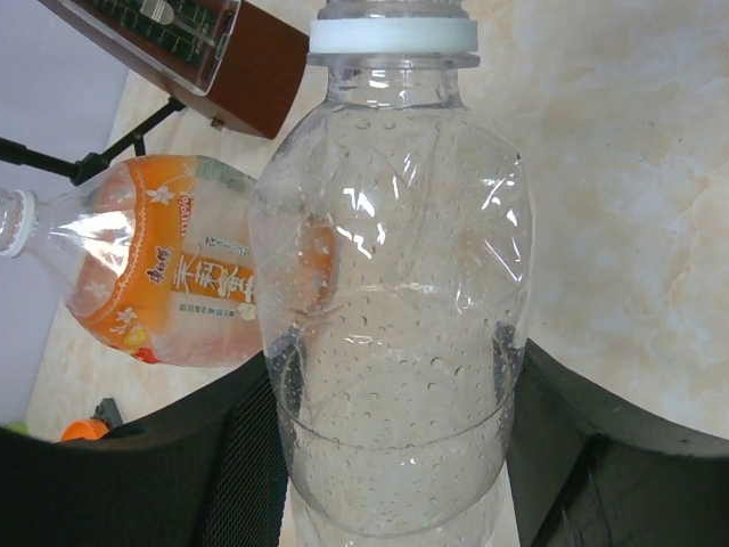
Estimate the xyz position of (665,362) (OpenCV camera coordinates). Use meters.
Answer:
(0.140, 0.041, 0.216)

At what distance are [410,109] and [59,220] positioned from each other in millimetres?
210

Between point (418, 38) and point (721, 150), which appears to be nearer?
point (418, 38)

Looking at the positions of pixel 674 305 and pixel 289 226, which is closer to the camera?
pixel 289 226

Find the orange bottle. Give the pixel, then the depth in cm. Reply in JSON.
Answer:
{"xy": [156, 280], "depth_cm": 25.2}

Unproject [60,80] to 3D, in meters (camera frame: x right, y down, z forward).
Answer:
(-0.346, -0.221, 0.587)

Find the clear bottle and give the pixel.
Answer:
(395,285)

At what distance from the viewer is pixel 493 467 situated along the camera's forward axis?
10.8 cm

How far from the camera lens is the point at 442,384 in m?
0.09

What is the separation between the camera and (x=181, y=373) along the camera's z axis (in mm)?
447

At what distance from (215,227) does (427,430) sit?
0.723ft

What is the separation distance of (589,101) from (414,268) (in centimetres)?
22.8

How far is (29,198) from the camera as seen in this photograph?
22.9cm

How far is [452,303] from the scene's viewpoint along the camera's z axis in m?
0.09

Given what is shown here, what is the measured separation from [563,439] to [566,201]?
0.665 ft

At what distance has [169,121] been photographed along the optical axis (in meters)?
0.54

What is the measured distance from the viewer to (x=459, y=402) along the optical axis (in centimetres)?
9.3

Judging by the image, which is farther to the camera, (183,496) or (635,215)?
(635,215)

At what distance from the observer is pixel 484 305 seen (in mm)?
92
